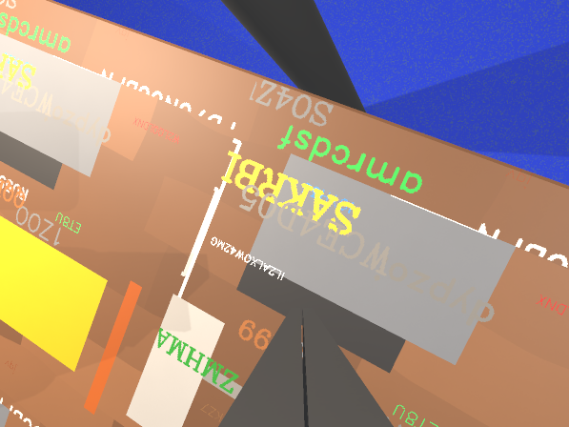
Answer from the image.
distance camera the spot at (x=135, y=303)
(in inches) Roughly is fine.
10
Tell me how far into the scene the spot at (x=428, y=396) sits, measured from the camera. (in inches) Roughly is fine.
8
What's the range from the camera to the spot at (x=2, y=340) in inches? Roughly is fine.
12
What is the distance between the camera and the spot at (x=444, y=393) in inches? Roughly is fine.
8
